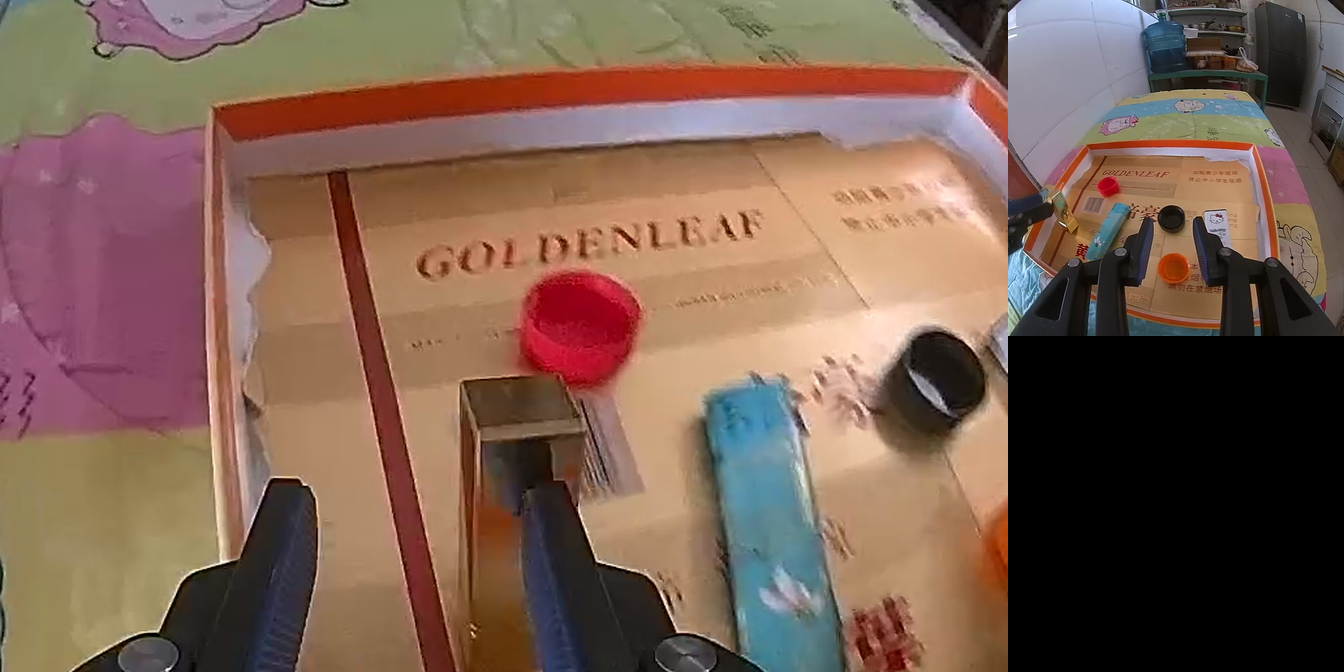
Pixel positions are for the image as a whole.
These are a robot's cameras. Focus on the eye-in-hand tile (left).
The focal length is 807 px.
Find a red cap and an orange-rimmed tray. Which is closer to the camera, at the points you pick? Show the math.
Red cap: at (577, 320), depth ≈ 20.7 cm
Orange-rimmed tray: at (570, 85), depth ≈ 24.7 cm
Depths: 20.7 < 24.7
Answer: red cap
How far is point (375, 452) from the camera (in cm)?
18.8
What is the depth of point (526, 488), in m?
0.121
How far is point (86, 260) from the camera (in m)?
0.230
